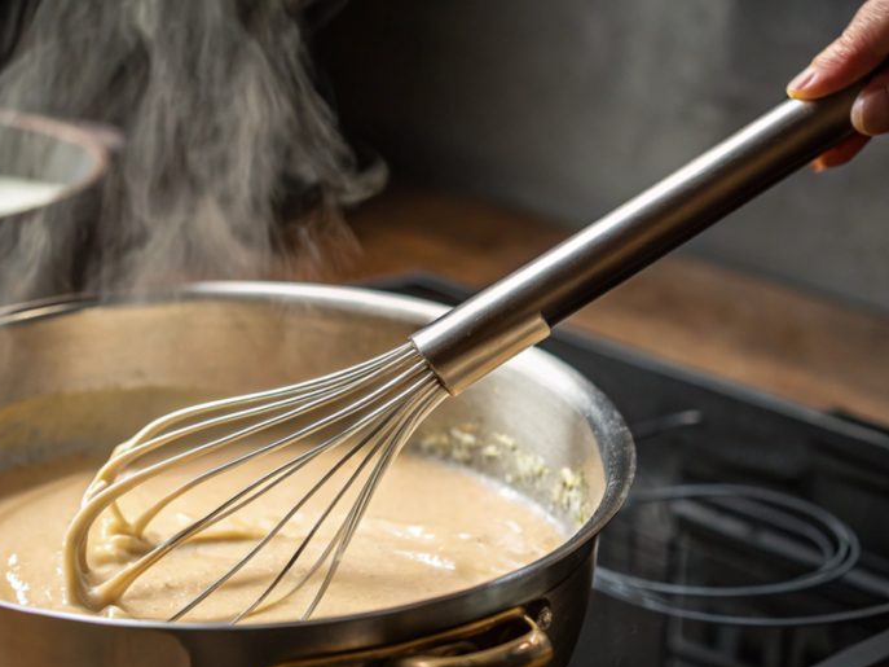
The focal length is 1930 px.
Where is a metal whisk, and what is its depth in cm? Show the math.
Position in the image: (423, 369)
Edges: (71, 582), (861, 84)
Apparent size = √((861 - 71)² + (582 - 84)²) = 934 px
Physical size ≈ 26.6 cm
Distance from the camera = focal length · physical size / apparent size = 1930 · 26.6 / 934 = 55.0 cm
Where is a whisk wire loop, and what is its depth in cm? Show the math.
Position in the image: (362, 418)
Edges: (65, 564), (439, 384)
Apparent size = √((439 - 65)² + (564 - 384)²) = 415 px
Physical size ≈ 12.1 cm
Distance from the camera = focal length · physical size / apparent size = 1930 · 12.1 / 415 = 56.3 cm
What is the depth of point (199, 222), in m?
0.80
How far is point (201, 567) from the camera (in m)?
0.60
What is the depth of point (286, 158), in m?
0.81
